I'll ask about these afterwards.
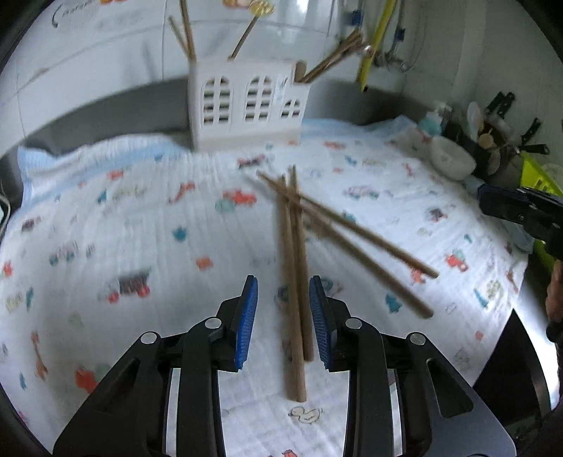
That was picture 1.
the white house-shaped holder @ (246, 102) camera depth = 10.6 inches
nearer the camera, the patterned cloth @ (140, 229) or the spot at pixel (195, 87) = the patterned cloth @ (140, 229)
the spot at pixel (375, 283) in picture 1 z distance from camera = 6.9 inches
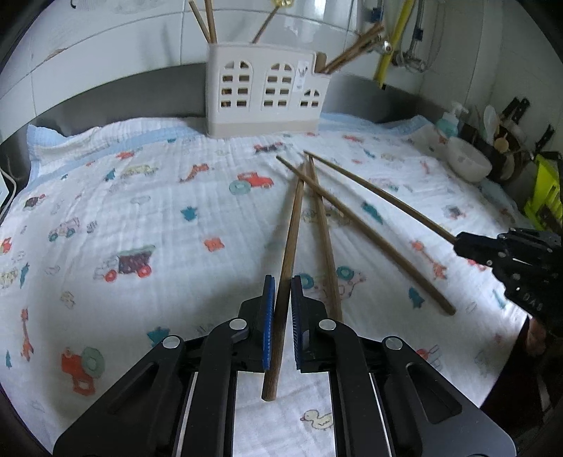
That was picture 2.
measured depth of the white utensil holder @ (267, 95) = 10.5 inches
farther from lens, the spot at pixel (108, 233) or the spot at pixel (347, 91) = the spot at pixel (347, 91)
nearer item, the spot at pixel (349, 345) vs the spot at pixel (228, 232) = the spot at pixel (349, 345)
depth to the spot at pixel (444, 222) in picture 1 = 10.0 inches
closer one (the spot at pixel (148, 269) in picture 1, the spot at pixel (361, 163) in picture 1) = the spot at pixel (148, 269) in picture 1
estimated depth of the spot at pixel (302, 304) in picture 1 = 6.1 inches
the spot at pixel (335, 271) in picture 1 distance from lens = 7.1 inches
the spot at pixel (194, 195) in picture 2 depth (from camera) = 7.6 inches
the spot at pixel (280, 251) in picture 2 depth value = 6.3 inches
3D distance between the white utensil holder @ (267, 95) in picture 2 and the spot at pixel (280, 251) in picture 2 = 9.1 inches
